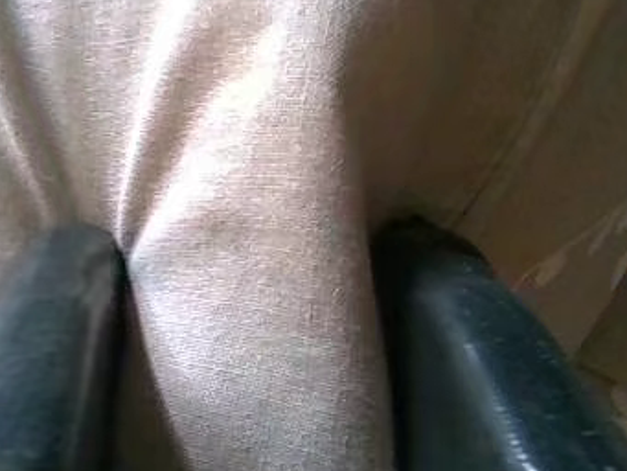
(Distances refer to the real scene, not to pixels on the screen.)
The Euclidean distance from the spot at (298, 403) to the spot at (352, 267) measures 15 mm.
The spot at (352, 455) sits 71 mm from the camera.
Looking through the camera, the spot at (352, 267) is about 76 mm away.
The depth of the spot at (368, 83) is 78 mm.
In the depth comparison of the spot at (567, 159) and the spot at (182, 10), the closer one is the spot at (182, 10).
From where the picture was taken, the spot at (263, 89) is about 78 mm away.
